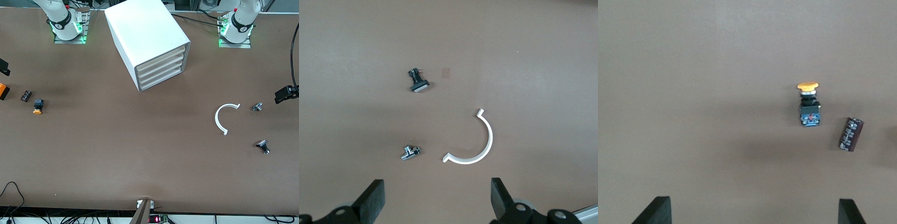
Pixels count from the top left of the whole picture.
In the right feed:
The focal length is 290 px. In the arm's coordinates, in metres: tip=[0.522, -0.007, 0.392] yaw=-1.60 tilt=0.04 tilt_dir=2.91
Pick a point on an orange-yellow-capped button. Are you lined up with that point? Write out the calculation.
Orange-yellow-capped button: pixel (809, 104)
Going straight down, the gripper lands at: (770, 101)
Error right in the image ≈ 0.073 m
Error up in the image ≈ -0.002 m
Image right, in the arm's axes = (cos(yaw), sin(yaw)) = (cos(-1.60), sin(-1.60)) = (-0.029, -1.000)
Image up, in the arm's axes = (-sin(yaw), cos(yaw)) = (1.000, -0.029)
Move = error right * image right + error up * image up = 0.073 * (-0.029, -1.000) + (-0.002) * (1.000, -0.029) = (-0.004, -0.073) m
New position = tip + move = (0.522, -0.007) + (-0.004, -0.073) = (0.518, -0.080) m
Distance to move = sqrt((-0.004)^2 + (-0.073)^2) = 0.073 m
Lined up (within 0.02 m)? 0.073 >= 0.02, so no
